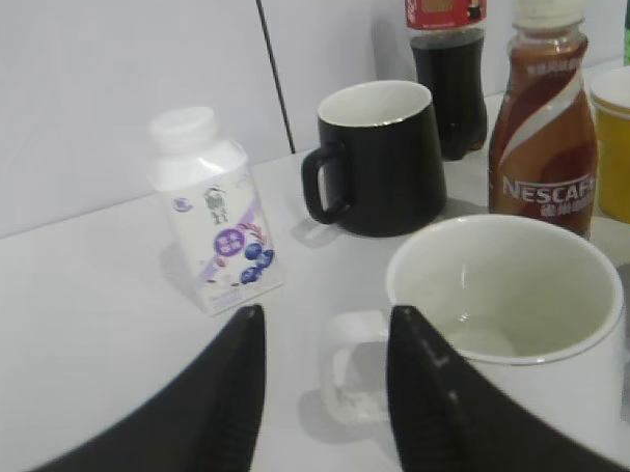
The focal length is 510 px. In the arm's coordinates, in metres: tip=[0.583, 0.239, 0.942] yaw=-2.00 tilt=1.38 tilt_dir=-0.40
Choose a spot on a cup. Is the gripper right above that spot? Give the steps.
Cup: at (519, 317)
Where the gripper would land: below the image
Gap right in the image ≈ 0.077 m
Gap up in the image ≈ 0.086 m
Image right, in the arm's axes = (cos(yaw), sin(yaw)) = (cos(-2.00), sin(-2.00)) = (-0.416, -0.909)
Image up, in the arm's axes = (-sin(yaw), cos(yaw)) = (0.909, -0.416)
Move = gap right * image right + gap up * image up = 0.077 * (-0.416, -0.909) + 0.086 * (0.909, -0.416) = (0.046, -0.106) m
Target = tip + move = (0.583, 0.239) + (0.046, -0.106) = (0.629, 0.133) m
Length of the move = sqrt(0.046^2 + (-0.106)^2) = 0.116 m
Lined up (within 0.02 m)? 0.116 >= 0.02, so no
